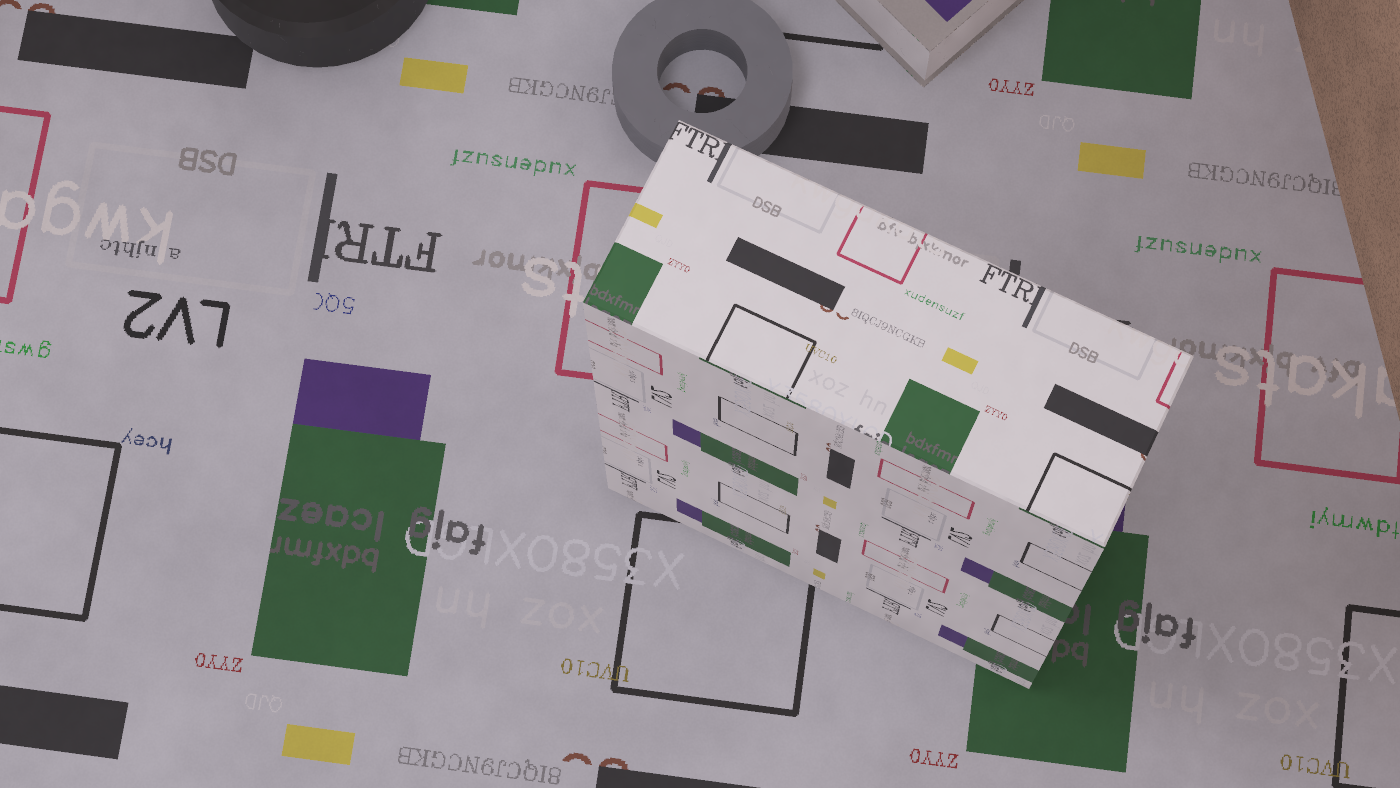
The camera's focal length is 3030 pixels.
nearest pick (the box at pixel (867, 402), pixel (1020, 654)) = the box at pixel (867, 402)
distance camera to pixel (1382, 191) = 1.022 m
depth to pixel (980, 250) = 1.071 m
farther one between pixel (791, 420) and pixel (362, 147) = pixel (362, 147)
distance from camera to pixel (931, 428) = 0.835 m
viewer distance to pixel (489, 272) = 1.069 m
Euclidean distance the box at pixel (867, 402) to pixel (1020, 654) = 0.180 m
